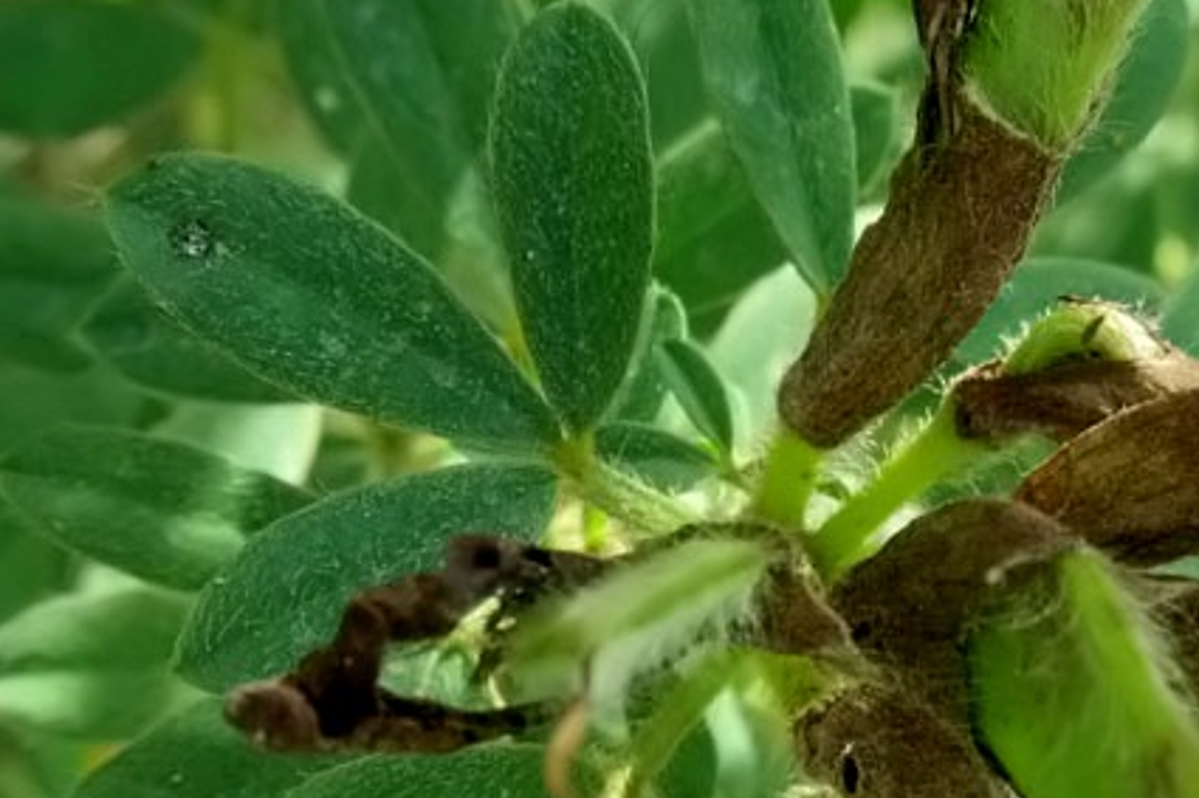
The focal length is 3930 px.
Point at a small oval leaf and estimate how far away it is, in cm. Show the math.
Position in the image: (317, 300)
Opposite edges: (119, 181), (554, 435)
Span in the image = sqrt((554 - 119)^2 + (435 - 181)^2) = 504 px
Actual span ≈ 1.6 cm
Distance from the camera = focal length * actual span / span in the image = 3930 * 1.6 / 504 = 12.5 cm
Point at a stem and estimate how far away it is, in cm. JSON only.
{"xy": [890, 494], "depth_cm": 12.0}
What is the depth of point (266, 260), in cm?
12.1
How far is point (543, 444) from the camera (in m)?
0.124
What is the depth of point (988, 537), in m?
0.113
